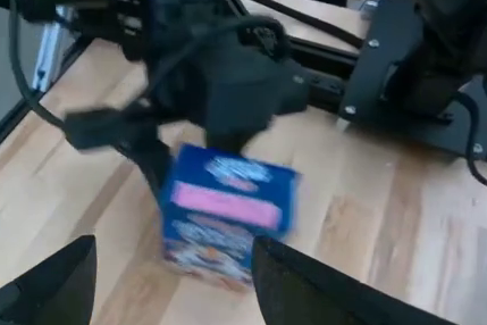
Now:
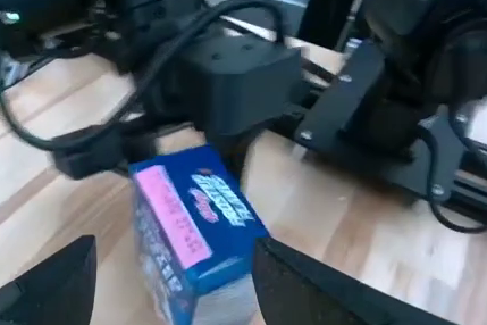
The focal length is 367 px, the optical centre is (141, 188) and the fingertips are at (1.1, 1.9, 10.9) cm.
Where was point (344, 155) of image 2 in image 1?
[385, 124]
